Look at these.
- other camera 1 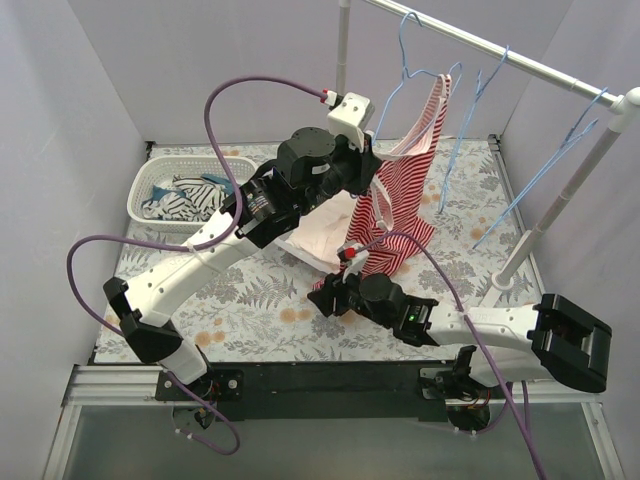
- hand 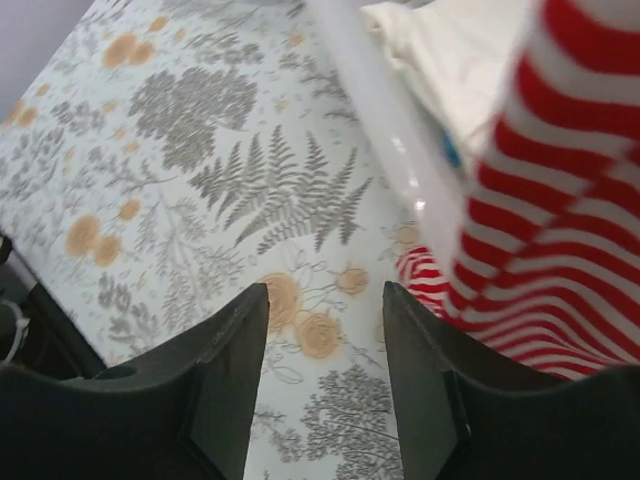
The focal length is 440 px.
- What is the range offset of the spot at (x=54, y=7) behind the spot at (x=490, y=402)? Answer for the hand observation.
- approximately 0.501 metres
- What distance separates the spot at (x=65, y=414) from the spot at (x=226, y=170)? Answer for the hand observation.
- approximately 0.318 metres
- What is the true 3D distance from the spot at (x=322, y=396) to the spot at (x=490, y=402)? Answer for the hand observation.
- approximately 0.218 metres
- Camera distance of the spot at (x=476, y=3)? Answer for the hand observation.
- approximately 0.244 metres
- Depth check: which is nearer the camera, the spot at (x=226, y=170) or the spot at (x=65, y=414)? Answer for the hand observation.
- the spot at (x=65, y=414)
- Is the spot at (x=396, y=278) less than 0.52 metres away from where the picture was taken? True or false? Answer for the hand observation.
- true
